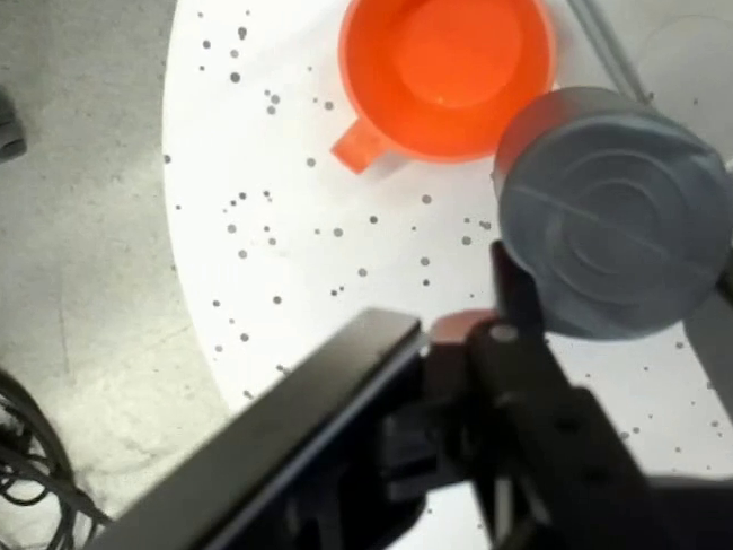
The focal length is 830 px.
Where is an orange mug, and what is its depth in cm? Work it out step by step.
Position in the image: (450, 53)
Edge pixels: (338, 58), (554, 58)
Apparent span = 554 − 338 = 216 px
True span ≈ 6.2 cm
Distance = focal length × true span ÷ apparent span = 830 × 6.2 ÷ 216 = 23.8 cm
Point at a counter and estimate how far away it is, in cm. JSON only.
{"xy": [291, 168], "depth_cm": 27.3}
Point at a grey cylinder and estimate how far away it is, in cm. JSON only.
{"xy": [617, 217], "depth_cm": 14.3}
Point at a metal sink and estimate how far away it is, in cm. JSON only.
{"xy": [718, 19], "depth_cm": 31.5}
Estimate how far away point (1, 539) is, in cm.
98.2
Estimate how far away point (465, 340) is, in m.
0.125
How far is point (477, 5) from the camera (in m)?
0.248
